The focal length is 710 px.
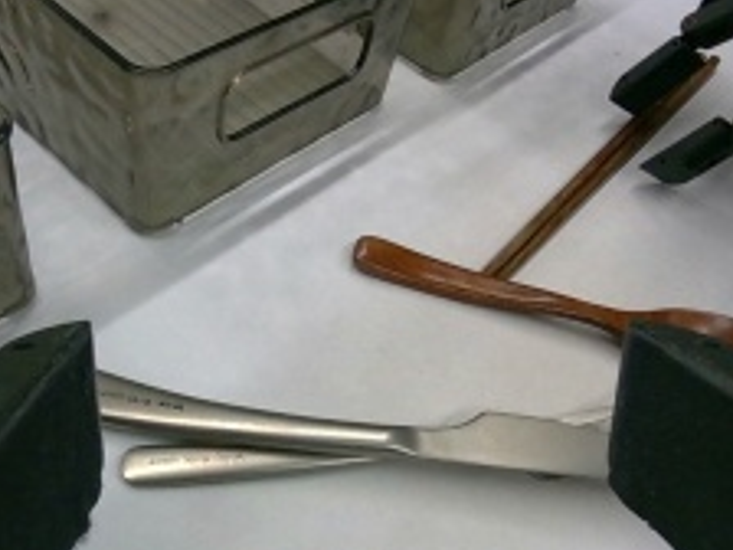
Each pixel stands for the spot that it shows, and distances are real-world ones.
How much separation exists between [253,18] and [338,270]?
0.558 ft

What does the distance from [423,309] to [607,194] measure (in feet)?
0.418

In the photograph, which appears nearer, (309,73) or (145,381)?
(145,381)

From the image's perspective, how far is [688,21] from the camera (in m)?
0.351

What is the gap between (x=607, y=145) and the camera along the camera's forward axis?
373 millimetres

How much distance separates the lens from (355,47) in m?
0.303

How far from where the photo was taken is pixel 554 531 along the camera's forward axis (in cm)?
23.6

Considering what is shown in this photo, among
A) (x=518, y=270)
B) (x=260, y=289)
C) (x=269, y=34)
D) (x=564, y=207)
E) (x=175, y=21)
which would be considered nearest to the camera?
(x=269, y=34)

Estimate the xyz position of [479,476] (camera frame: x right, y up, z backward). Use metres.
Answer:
(0.038, -0.068, -0.242)

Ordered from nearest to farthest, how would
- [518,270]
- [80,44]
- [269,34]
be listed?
[80,44]
[269,34]
[518,270]

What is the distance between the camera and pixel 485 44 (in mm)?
392

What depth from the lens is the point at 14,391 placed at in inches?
2.94

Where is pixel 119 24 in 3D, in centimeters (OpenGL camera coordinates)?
(-12.3, 12.4, -34.8)

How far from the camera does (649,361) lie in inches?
3.65

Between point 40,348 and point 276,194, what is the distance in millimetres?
221

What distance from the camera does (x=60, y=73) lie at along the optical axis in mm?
245

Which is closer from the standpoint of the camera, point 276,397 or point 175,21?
point 276,397

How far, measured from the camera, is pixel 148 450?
0.705 ft

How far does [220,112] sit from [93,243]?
0.229 feet

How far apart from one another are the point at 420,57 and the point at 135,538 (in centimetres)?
27.8

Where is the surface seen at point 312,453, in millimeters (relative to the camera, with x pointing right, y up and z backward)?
(-18, -58, -226)

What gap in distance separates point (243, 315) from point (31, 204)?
9.6 cm

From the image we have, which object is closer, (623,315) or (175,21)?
(623,315)
